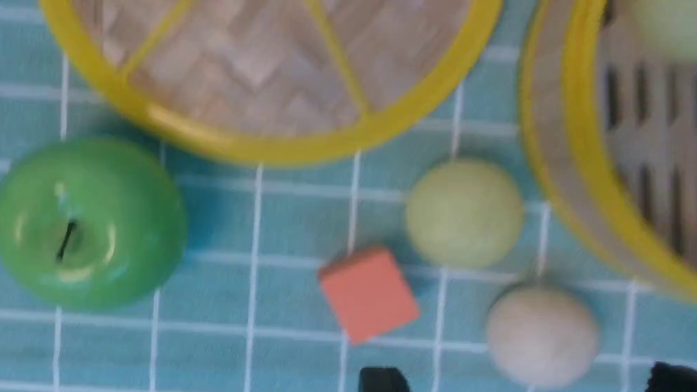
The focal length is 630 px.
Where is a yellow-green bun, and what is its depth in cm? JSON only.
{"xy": [465, 200], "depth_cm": 27.4}
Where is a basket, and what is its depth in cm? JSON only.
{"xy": [276, 82], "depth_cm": 27.9}
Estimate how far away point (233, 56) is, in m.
0.28
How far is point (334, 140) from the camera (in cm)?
28.7
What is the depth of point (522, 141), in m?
0.30
